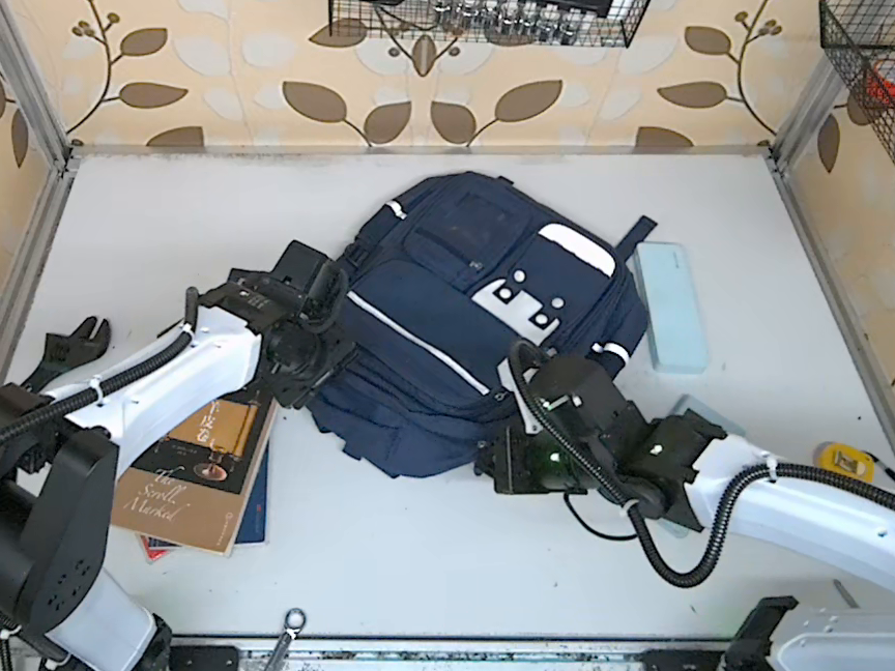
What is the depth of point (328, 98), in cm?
119.1
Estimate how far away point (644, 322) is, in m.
0.984
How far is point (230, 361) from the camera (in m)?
0.594
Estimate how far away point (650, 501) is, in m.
0.605
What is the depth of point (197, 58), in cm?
113.4
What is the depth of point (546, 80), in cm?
115.4
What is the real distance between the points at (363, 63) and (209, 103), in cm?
25.6
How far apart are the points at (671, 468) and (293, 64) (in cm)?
77.4
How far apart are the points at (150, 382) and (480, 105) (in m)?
0.805
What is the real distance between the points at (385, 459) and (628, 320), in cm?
35.8
